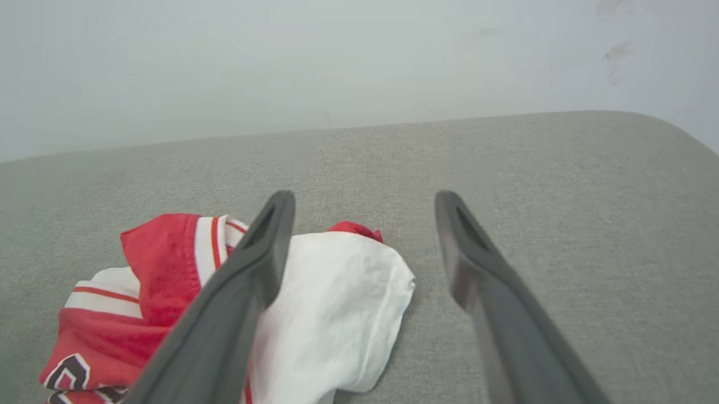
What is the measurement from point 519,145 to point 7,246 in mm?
537

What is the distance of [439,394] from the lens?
0.671ft

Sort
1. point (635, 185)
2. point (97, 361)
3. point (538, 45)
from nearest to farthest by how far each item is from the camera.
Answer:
point (97, 361), point (635, 185), point (538, 45)

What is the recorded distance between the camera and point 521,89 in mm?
570

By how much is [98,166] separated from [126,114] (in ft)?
0.773

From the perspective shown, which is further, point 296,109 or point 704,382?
point 296,109

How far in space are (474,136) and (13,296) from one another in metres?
0.467

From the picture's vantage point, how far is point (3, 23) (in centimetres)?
55.8

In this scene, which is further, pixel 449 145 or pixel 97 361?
pixel 449 145

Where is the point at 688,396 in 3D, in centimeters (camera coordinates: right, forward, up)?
(17.9, 18.9, -10.6)

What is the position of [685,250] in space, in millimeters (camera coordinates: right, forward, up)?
(242, 256, -36)

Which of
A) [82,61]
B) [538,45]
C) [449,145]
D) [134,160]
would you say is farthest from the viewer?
[82,61]

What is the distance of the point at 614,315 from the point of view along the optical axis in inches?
8.88

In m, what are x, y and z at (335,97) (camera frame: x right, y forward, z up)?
(-0.041, 0.603, 0.181)

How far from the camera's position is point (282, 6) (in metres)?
0.518

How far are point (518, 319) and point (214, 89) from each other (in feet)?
2.124

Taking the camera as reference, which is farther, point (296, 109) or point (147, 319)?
point (296, 109)

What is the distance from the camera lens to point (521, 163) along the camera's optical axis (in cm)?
35.1

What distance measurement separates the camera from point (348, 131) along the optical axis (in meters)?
0.467

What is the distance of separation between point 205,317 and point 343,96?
57.0 cm

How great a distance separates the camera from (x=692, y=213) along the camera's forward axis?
11.14 inches

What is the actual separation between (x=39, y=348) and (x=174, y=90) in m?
0.483

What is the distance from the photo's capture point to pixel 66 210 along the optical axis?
38.1cm
